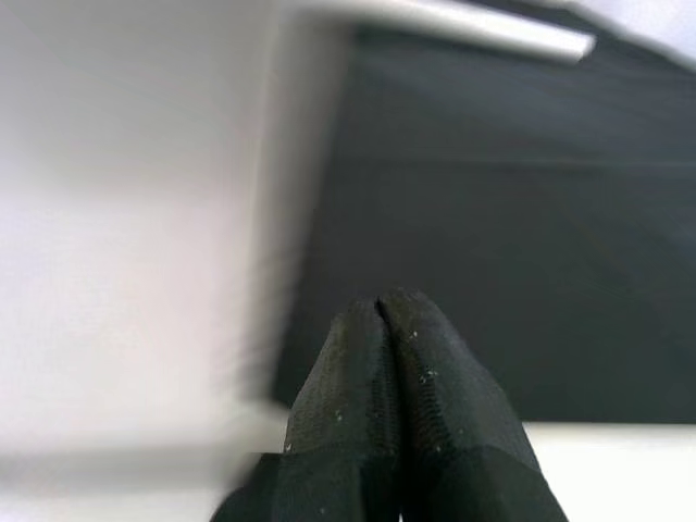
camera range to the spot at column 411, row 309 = 3.3 in
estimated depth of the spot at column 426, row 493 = 2.4 in
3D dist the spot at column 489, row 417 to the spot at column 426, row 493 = 0.5 in
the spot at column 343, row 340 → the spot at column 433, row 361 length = 0.6 in
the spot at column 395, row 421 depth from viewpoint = 2.6 in
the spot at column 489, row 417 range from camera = 2.4 in
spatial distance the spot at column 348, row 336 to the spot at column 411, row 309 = 0.5 in
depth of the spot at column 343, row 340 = 3.0 in
